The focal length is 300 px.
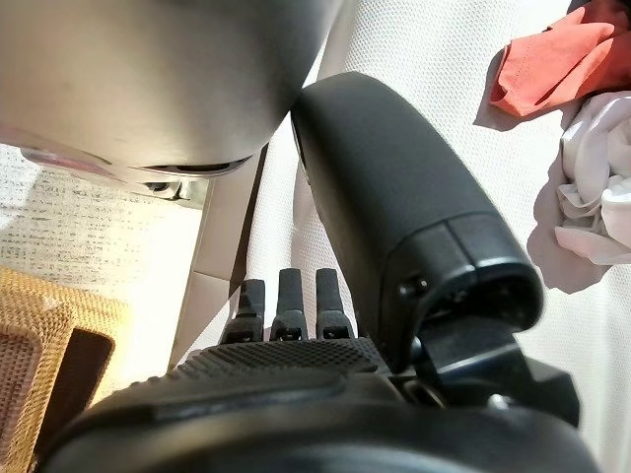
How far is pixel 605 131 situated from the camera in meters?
0.289

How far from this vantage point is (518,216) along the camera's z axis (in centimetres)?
31.4

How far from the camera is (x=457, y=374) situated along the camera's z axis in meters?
0.050

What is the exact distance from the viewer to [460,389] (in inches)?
1.96

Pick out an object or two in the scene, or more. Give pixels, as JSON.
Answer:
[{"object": "woven basket", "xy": [31, 365]}]

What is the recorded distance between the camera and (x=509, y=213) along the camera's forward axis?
1.021 ft

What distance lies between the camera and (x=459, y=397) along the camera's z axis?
0.050 meters

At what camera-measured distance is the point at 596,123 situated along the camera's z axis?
0.943 ft
